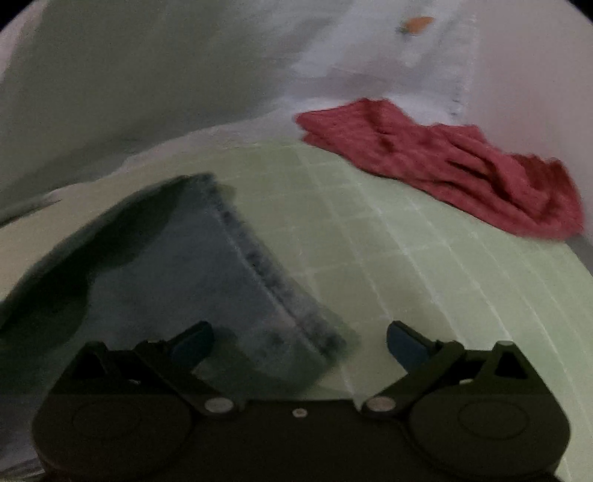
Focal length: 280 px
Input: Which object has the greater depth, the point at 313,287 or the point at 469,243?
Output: the point at 469,243
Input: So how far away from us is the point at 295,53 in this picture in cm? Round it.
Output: 27 cm
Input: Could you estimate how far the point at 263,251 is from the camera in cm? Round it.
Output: 19 cm
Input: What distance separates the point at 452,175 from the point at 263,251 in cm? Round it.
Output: 19 cm
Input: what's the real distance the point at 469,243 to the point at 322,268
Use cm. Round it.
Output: 13 cm
